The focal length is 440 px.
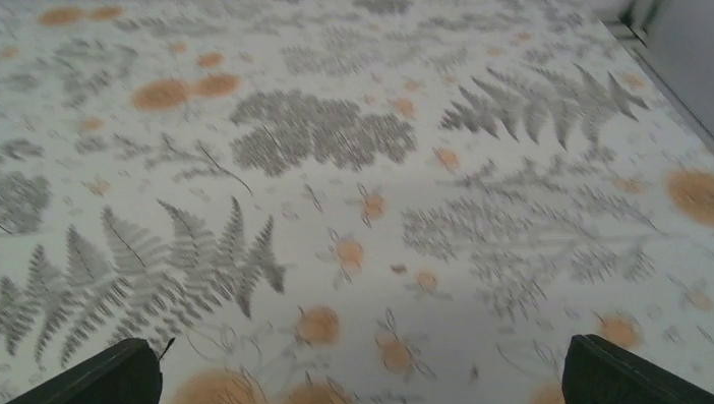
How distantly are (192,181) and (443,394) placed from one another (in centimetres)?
18.2

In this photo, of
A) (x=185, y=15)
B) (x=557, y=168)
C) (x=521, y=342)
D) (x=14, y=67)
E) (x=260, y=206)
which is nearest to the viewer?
(x=521, y=342)

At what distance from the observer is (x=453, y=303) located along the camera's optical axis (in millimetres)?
208

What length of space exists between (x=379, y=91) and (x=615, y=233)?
18.2 cm

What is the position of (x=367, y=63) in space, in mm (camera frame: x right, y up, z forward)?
(8, 111, 352)

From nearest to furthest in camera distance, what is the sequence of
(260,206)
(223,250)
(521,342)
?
(521,342) → (223,250) → (260,206)

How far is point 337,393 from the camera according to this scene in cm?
18.0

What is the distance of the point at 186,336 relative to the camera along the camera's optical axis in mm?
196

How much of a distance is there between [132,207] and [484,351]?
0.666 ft

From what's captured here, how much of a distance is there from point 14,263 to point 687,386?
275mm

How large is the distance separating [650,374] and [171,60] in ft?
1.224

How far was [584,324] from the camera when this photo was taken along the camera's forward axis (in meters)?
0.201

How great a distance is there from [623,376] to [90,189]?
27.6 centimetres

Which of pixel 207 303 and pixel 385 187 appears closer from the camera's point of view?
pixel 207 303

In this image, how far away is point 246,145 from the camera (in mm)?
284

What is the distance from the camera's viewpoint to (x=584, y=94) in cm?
32.6

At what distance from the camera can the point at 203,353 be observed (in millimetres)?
190

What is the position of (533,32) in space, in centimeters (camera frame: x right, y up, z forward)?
(15.7, 15.2, 39.0)

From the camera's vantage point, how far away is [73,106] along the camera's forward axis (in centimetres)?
31.1

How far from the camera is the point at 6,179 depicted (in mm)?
262

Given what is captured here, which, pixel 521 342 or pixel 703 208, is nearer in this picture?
pixel 521 342

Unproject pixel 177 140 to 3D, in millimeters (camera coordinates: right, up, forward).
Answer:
(-118, 40, 286)

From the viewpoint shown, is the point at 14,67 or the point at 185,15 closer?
the point at 14,67
